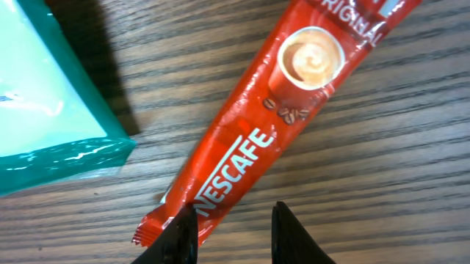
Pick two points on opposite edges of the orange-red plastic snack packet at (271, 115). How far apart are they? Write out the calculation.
Actual span ~ 2.5 cm
Opposite edges: (238, 85), (294, 136)
Span in pixels = sqrt((294 - 238)**2 + (136 - 85)**2) = 76 px
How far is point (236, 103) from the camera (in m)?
0.076
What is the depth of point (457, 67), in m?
0.078
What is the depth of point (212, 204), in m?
0.091
